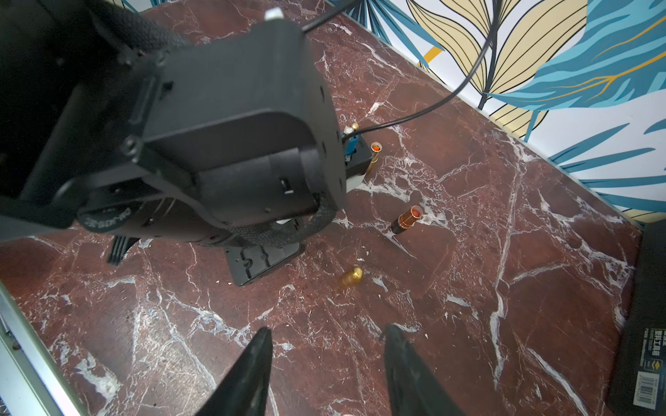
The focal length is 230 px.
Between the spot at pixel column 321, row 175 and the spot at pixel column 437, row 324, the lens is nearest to the spot at pixel column 321, row 175.
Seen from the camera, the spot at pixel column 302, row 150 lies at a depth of 8.0 cm.
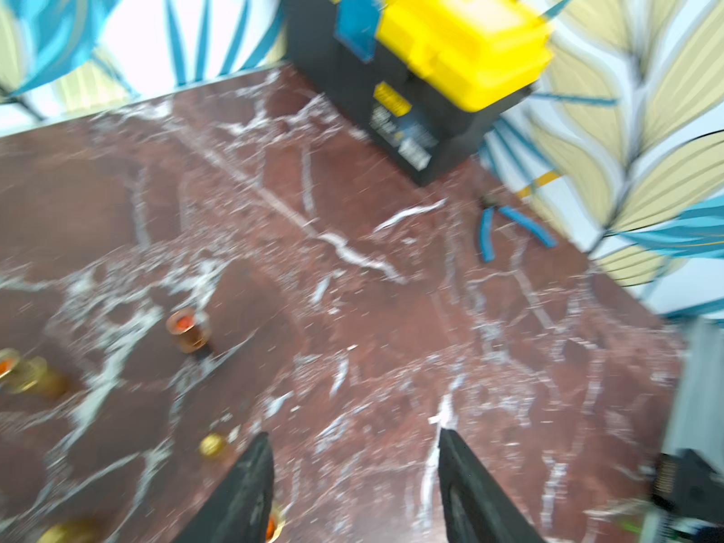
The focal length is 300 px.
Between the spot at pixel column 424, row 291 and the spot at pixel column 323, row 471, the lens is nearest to the spot at pixel column 323, row 471.
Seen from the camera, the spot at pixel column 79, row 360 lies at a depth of 24.5 cm.
